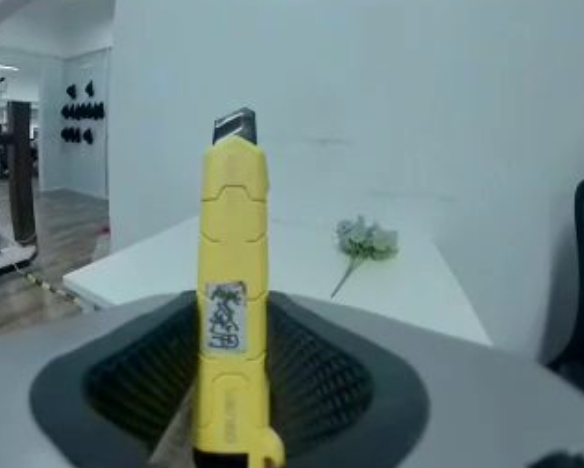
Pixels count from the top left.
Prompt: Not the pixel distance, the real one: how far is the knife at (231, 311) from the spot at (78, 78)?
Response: 527.3 centimetres.

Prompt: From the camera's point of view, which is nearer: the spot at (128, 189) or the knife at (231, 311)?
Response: The knife at (231, 311).

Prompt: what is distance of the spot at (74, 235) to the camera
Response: 241.6 centimetres.

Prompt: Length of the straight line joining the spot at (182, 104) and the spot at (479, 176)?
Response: 106.4 centimetres.

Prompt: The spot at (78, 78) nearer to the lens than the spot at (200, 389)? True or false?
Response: False.

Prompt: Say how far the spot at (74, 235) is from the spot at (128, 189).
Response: 199.4 centimetres.

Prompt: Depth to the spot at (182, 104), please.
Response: 93.9 centimetres.

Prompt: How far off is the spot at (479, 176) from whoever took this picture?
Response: 79.4 centimetres.

